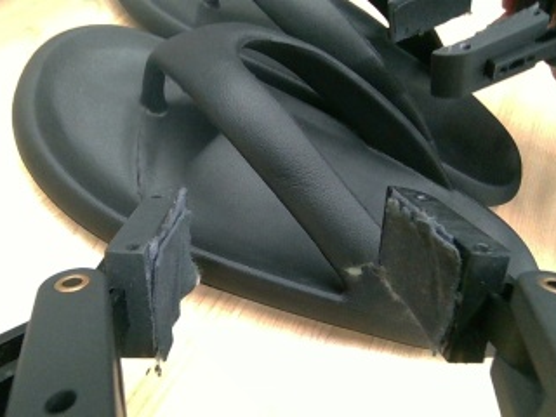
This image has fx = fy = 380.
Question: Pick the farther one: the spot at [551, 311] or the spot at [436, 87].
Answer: spot at [436, 87]

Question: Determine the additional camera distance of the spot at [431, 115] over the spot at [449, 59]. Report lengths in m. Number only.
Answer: 0.101

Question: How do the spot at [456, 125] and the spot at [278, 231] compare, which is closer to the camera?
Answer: spot at [278, 231]

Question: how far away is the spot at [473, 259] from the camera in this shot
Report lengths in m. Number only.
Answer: 0.074

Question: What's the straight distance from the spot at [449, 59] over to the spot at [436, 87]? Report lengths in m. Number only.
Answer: 0.014

